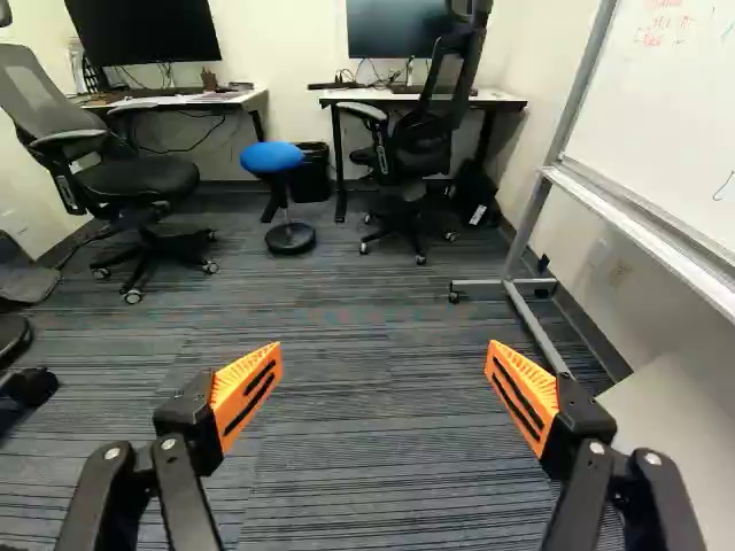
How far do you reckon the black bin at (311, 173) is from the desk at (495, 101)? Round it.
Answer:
1.4 m
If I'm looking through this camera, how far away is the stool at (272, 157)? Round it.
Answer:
1.3 m
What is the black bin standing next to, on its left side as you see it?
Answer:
The stool with the blue seat
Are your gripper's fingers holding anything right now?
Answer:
No, the gripper is open and there is nothing between its fingers.
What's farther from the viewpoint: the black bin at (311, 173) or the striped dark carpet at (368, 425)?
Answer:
The black bin
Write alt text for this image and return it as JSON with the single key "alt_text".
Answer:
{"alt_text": "An office seen from between two orange-tipped gripper fingers, with desks, monitors, black office chairs, a blue-topped stool and a whiteboard on a stand."}
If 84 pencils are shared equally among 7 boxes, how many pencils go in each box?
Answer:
Each box gets 12 pencils.
